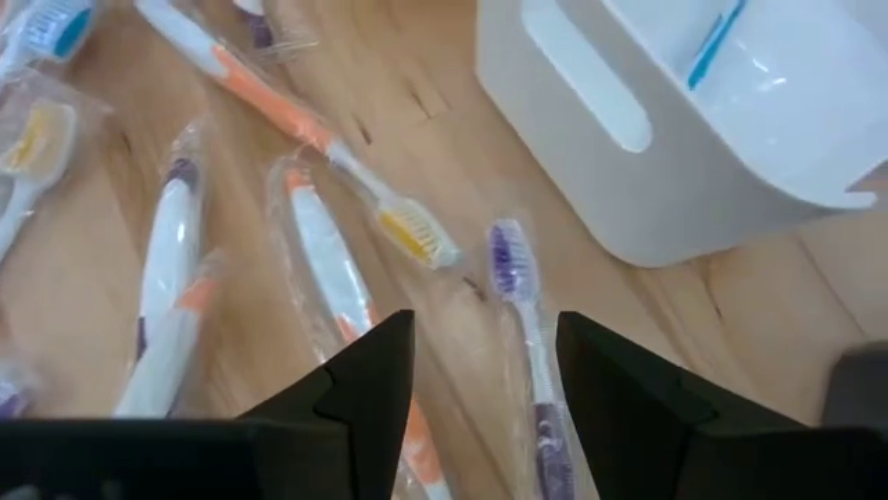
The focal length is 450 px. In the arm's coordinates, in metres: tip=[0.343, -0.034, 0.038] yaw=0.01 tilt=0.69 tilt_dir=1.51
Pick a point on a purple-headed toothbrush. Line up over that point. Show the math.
Purple-headed toothbrush: pixel (525, 313)
Going straight down, the gripper lands at: (465, 353)
Error right in the image ≈ 0.021 m
Error up in the image ≈ 0.014 m
Image right, in the arm's axes = (cos(yaw), sin(yaw)) = (cos(0.01), sin(0.01)) = (1.000, 0.010)
Image up, in the arm's axes = (-sin(yaw), cos(yaw)) = (-0.010, 1.000)
Move = error right * image right + error up * image up = 0.021 * (1.000, 0.010) + 0.014 * (-0.010, 1.000) = (0.021, 0.014) m
New position = tip + move = (0.343, -0.034) + (0.021, 0.014) = (0.364, -0.020) m
Distance to move = sqrt(0.021^2 + 0.014^2) = 0.025 m
Already lined up (within 0.02 m)? 0.025 >= 0.02, so no
